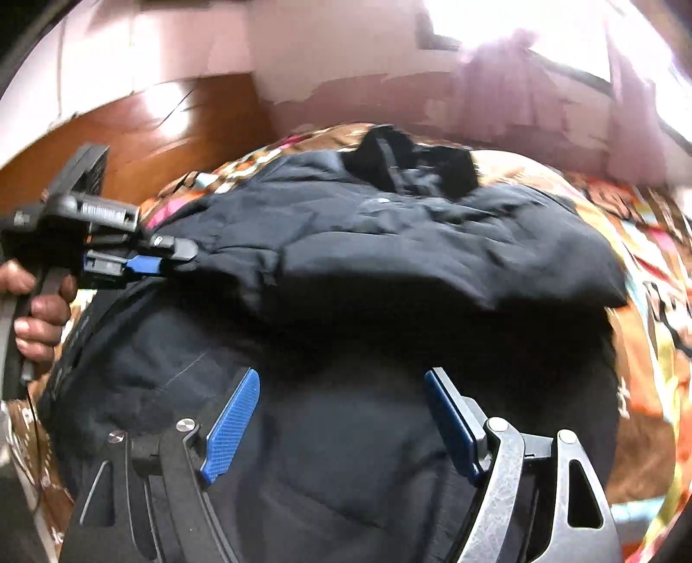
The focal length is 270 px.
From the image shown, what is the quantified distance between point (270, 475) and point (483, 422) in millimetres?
98

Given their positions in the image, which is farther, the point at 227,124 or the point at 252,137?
the point at 252,137

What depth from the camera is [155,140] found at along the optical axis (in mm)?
687

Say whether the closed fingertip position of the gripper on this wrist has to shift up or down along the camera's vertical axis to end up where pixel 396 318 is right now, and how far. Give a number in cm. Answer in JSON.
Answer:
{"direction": "up", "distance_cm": 2.6}

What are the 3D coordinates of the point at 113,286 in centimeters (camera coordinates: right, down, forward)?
(-20.5, -1.4, 17.4)

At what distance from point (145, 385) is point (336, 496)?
0.152 m

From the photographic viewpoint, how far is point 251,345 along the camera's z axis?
179mm

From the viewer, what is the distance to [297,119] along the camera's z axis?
1.161m

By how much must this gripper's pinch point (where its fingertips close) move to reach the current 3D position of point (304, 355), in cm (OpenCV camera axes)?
(-2.4, -0.3, 3.5)

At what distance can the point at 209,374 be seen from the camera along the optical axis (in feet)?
0.533

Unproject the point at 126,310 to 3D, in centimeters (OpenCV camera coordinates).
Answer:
(-19.5, 0.8, 18.4)

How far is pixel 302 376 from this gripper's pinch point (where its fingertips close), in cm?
3.3

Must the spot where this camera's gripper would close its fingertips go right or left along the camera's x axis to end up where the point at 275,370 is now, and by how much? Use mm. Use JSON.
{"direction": "left", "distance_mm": 42}

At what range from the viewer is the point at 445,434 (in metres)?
0.083

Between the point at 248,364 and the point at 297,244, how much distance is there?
9.2 centimetres

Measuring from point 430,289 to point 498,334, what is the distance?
0.054 m

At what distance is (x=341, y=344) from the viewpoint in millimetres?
163

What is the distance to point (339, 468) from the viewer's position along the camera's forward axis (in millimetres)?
104

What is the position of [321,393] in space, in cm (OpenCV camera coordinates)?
(-1.1, 4.9, 13.8)

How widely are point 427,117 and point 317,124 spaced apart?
56.2 centimetres

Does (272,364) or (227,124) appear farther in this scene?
(227,124)

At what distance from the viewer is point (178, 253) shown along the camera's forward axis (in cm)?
19.8

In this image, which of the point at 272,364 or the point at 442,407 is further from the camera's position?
the point at 272,364

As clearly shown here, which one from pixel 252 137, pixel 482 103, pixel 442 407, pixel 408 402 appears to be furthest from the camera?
pixel 252 137

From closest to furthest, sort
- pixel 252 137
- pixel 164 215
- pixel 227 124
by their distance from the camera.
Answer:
pixel 164 215, pixel 227 124, pixel 252 137

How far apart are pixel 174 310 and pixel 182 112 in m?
1.085

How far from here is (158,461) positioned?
0.178 ft
